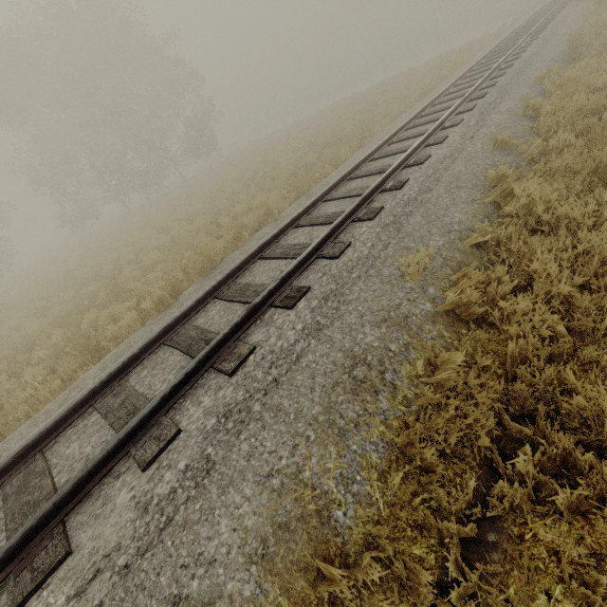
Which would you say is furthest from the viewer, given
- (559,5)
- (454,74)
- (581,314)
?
(559,5)

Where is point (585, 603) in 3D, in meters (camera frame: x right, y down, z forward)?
(1.64, 1.75, 1.77)

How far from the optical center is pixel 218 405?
333 cm

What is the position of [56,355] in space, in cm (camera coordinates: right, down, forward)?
(-609, 127, 748)

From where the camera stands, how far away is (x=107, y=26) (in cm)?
2344

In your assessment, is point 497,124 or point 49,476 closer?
point 49,476

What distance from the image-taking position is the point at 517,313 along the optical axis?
304 centimetres

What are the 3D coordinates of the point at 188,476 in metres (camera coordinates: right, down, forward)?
(-1.08, 1.63, 2.85)

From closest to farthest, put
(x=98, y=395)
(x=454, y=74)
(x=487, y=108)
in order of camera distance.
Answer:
(x=98, y=395) → (x=487, y=108) → (x=454, y=74)

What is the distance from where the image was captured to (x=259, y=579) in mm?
2137

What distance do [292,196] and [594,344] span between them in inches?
357

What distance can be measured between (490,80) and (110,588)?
15368mm

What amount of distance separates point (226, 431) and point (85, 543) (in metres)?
1.43

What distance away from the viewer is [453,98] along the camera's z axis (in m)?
10.6

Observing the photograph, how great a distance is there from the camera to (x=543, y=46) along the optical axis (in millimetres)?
12203

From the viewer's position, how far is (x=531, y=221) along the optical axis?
4188mm

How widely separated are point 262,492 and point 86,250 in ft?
83.0

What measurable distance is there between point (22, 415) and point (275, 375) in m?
5.86

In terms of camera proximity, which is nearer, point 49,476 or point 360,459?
point 360,459

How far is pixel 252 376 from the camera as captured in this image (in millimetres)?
3514

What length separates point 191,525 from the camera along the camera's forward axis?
254cm

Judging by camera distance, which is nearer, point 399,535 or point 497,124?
point 399,535

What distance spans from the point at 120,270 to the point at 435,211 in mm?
12620
